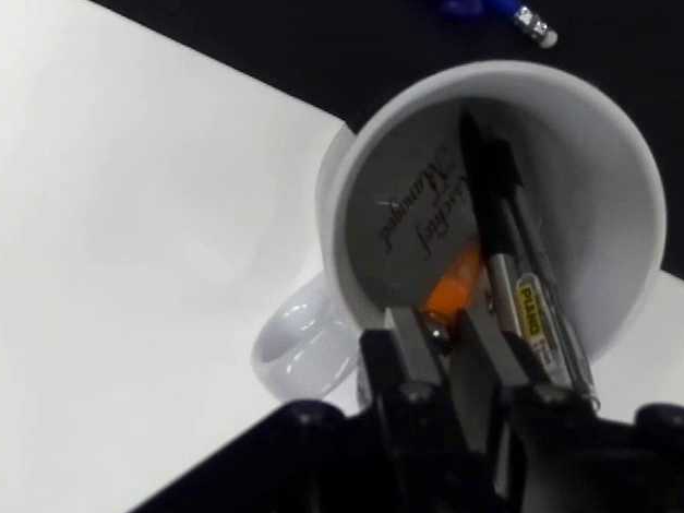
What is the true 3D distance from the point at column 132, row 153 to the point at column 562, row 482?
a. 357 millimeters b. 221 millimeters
b.
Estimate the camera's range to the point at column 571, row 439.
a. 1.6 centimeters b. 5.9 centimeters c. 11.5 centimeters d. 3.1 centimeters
c.
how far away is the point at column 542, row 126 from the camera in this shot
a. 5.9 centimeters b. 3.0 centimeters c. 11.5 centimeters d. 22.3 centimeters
d.
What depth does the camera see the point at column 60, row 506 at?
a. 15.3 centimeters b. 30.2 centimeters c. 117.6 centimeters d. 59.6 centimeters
b.
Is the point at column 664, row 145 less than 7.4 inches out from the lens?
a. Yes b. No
b.
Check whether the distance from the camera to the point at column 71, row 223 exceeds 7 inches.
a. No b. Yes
b.
